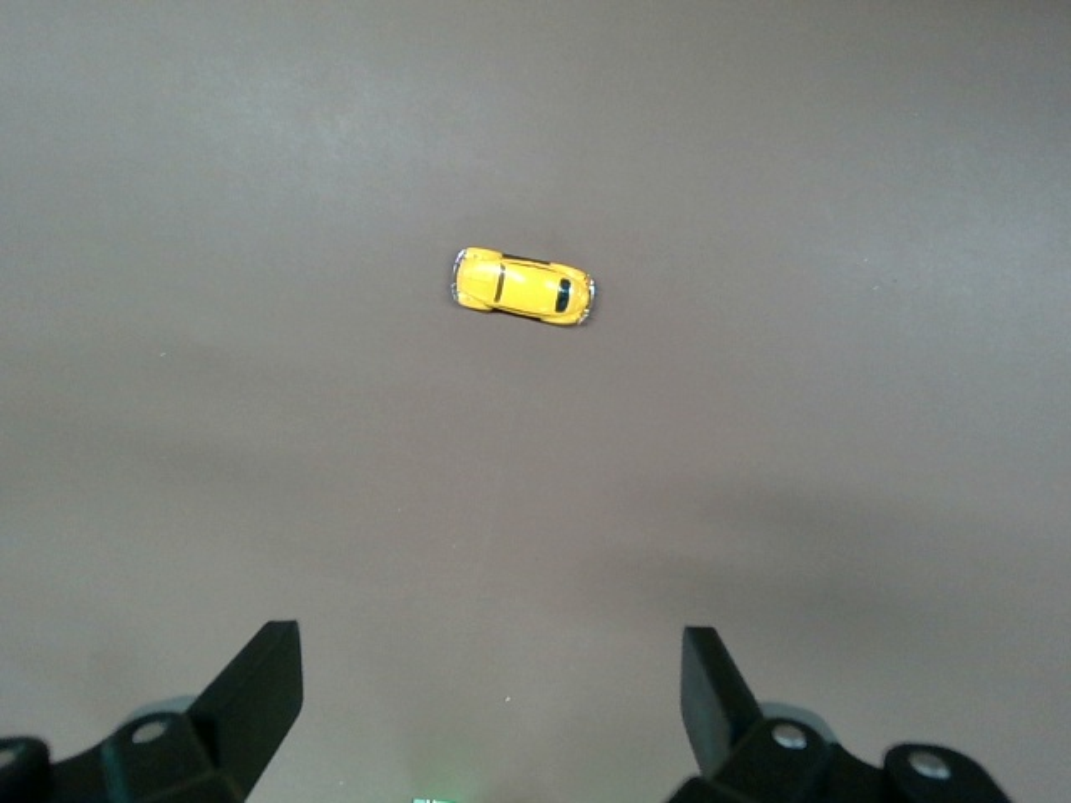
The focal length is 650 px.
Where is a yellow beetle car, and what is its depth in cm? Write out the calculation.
Location: (492, 280)
Endpoints: (453, 273), (593, 301)
Apparent size = sqrt((593 - 453)^2 + (301 - 273)^2) = 143 px
Real size: about 11.3 cm
Depth = focal length * real size / apparent size = 650 * 11.3 / 143 = 51.4 cm
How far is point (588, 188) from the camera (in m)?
0.515
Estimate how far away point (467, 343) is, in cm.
54.3
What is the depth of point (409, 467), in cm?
56.4
